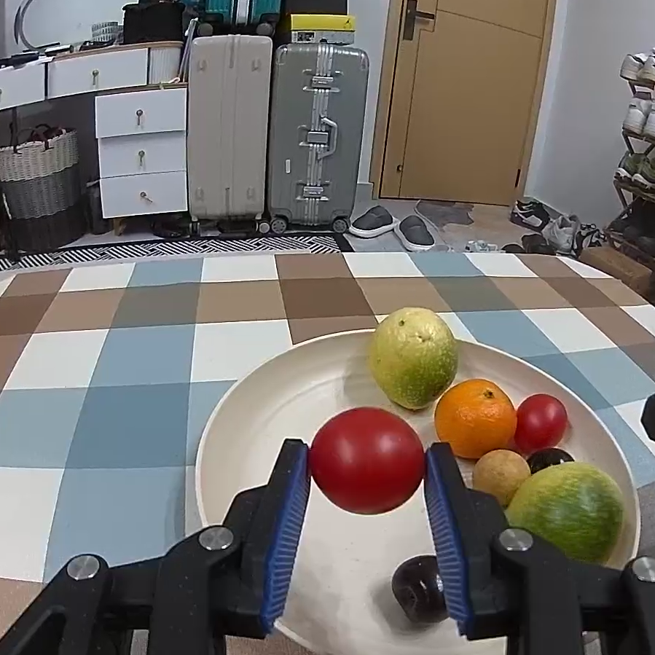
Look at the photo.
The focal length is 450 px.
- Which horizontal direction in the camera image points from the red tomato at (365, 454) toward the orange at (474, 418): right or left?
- right
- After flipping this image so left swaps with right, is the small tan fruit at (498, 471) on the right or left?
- left
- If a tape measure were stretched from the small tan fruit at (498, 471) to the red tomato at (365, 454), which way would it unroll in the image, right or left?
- left
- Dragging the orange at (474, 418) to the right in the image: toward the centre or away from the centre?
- away from the centre
